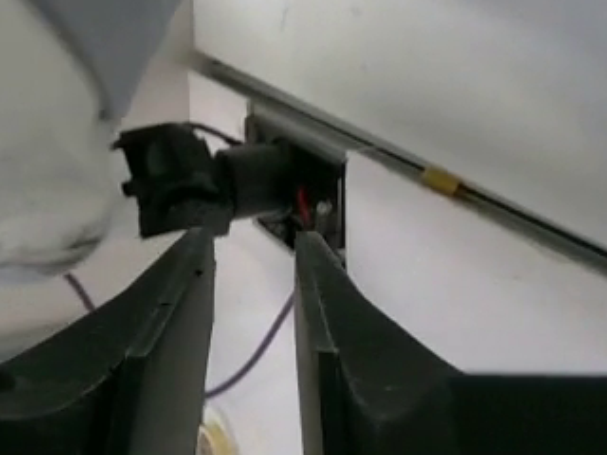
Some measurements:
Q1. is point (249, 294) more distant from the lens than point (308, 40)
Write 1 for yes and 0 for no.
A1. 1

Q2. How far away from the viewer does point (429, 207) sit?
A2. 46.4 cm.

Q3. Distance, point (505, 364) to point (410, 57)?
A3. 19.1 cm.

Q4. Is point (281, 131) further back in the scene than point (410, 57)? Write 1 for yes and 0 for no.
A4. 1

